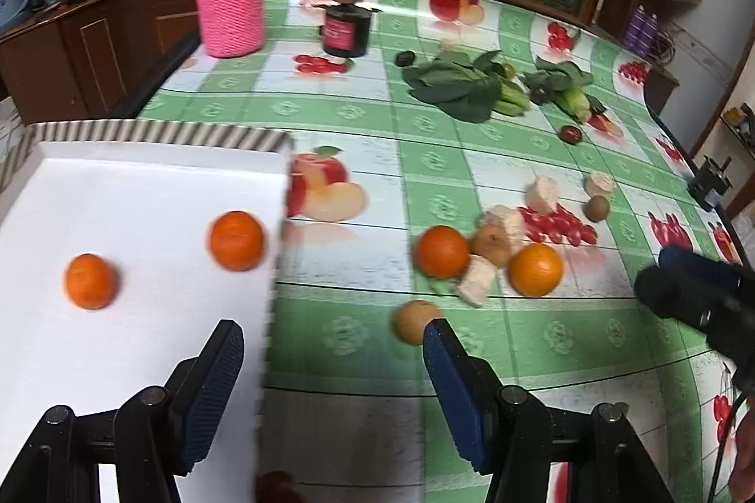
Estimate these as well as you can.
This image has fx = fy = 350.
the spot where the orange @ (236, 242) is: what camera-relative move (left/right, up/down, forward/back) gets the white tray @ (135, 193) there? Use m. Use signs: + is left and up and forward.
[-0.086, -0.032, -0.038]
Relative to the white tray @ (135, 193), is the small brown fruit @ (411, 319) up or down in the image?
down
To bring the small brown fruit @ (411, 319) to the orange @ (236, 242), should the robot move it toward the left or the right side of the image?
left
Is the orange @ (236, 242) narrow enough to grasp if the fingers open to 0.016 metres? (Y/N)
N
